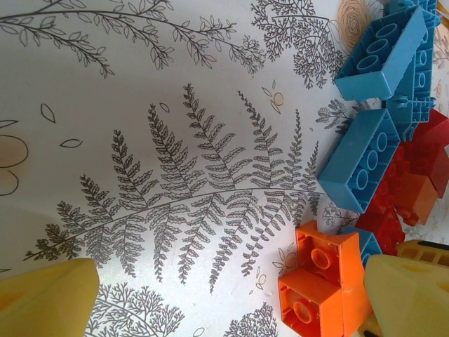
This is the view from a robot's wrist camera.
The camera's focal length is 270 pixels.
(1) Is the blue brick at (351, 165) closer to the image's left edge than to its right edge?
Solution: No.
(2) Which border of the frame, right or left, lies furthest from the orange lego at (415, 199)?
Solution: Left.
